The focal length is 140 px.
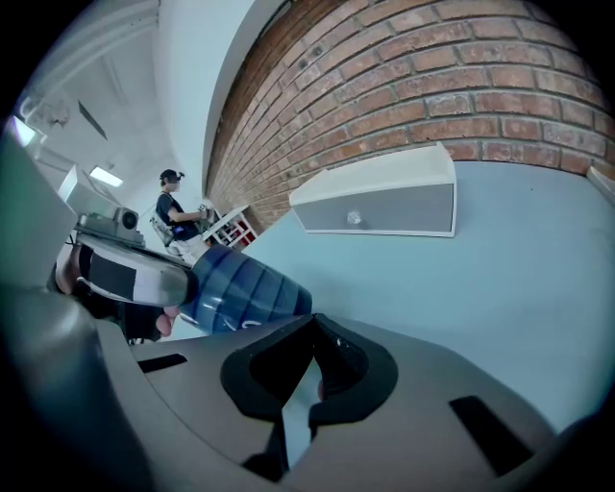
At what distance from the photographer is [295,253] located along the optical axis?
0.839 feet

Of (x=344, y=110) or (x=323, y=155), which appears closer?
(x=344, y=110)

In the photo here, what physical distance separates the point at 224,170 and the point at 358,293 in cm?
171.7

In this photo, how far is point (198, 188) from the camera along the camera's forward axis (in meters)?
2.452

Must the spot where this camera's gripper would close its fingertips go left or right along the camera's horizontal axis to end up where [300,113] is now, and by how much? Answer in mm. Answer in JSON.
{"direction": "left", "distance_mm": 41}

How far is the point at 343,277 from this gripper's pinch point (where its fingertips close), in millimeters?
75

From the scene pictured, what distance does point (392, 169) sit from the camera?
0.160m

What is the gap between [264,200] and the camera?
1.133m

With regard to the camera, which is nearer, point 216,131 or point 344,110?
point 344,110

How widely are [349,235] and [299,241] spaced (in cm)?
10.4

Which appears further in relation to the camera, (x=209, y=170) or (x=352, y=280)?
(x=209, y=170)

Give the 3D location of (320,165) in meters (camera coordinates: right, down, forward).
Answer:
(0.032, -0.326, 0.568)

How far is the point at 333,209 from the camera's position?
0.682 feet

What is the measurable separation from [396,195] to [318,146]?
0.495 meters

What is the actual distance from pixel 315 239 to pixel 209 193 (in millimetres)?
3327

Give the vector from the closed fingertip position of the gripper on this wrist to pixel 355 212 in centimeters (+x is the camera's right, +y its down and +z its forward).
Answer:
(6.2, -9.3, 7.6)

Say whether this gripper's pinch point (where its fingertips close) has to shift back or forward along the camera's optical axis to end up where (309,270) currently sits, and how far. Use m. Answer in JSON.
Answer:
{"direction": "forward", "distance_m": 0.096}

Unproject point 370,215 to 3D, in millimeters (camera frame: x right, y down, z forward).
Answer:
(74, -35, 178)

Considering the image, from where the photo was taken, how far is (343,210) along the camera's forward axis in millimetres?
199

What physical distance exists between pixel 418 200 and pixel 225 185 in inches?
78.97

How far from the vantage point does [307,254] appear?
23.8 centimetres

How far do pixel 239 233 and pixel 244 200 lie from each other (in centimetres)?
37.8

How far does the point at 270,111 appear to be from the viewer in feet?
1.659

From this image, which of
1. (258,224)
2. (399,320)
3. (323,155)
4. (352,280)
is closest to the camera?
(399,320)

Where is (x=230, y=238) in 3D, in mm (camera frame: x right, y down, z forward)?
(-889, -48, 1437)

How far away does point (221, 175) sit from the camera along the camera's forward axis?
1440 millimetres

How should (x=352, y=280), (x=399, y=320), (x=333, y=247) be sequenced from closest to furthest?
(x=399, y=320) < (x=352, y=280) < (x=333, y=247)
